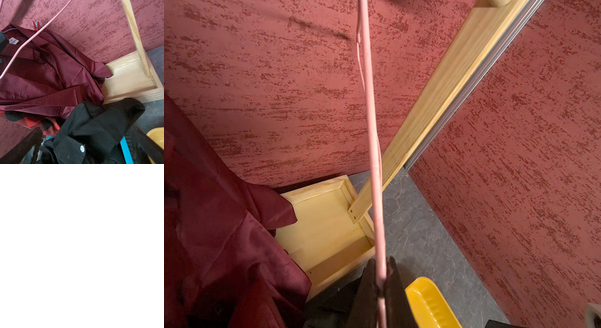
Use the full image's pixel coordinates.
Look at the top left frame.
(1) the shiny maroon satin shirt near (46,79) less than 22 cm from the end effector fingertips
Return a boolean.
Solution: False
